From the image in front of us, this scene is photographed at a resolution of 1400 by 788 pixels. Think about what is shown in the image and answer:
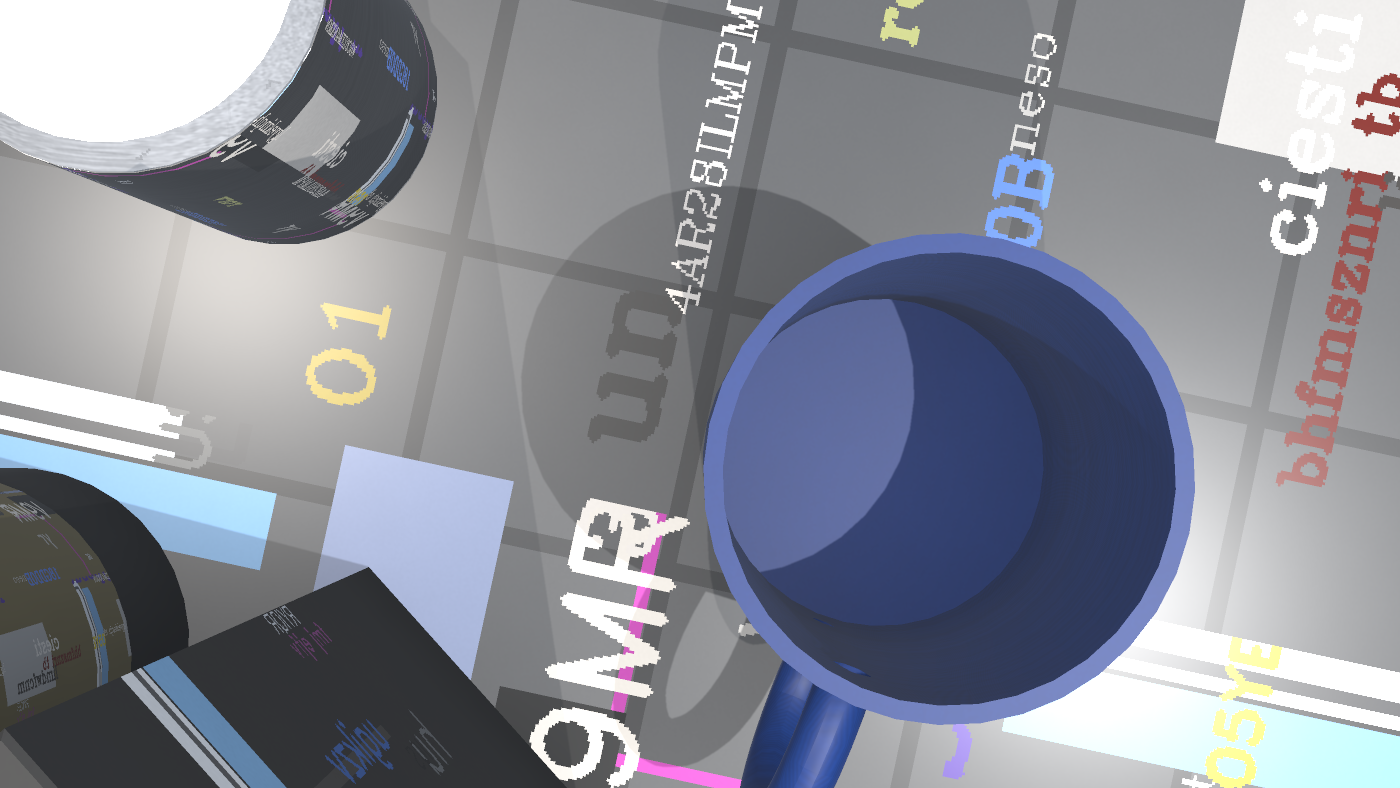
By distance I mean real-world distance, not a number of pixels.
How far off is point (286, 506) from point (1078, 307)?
186 millimetres

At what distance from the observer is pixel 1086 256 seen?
39.4 cm

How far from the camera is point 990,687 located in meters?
0.292

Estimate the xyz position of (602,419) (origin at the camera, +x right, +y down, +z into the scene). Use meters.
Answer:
(-0.021, 0.006, 0.394)

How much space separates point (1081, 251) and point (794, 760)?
15.0cm

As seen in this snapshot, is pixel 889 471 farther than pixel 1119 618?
Yes

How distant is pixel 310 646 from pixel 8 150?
15.5 centimetres

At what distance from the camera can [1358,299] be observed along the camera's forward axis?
394 mm

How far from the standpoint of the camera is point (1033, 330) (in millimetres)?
340

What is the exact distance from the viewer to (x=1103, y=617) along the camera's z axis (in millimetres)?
293

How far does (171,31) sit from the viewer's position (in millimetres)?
273

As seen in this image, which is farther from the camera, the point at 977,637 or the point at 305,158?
the point at 977,637

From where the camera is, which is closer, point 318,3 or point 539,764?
point 318,3

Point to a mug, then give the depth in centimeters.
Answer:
(941, 492), 39.0 centimeters

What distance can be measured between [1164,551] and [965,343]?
4.56 inches

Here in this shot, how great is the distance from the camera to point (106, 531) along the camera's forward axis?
36.9 centimetres

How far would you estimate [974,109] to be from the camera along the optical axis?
395 millimetres

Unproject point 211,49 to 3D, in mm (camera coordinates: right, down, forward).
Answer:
(-74, -52, 273)
